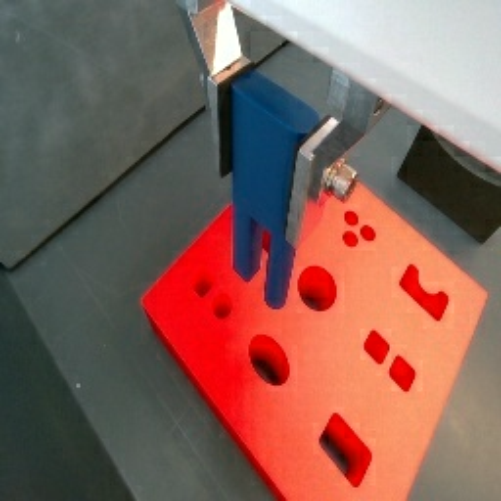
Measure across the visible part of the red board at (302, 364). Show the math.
True size ≈ 23.0 cm
Edge pixels: (237, 439), (418, 235)
Apparent size = √((418 − 237)² + (439 − 235)²) = 273 px
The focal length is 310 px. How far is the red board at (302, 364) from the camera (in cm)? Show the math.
Distance = focal length × true size ÷ apparent size = 310 × 23.0 ÷ 273 = 26.1 cm
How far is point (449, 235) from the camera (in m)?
0.373
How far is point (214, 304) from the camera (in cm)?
27.5
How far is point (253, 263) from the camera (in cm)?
18.4
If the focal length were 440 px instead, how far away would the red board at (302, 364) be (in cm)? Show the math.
Distance = focal length × true size ÷ apparent size = 440 × 23.0 ÷ 273 = 37.1 cm
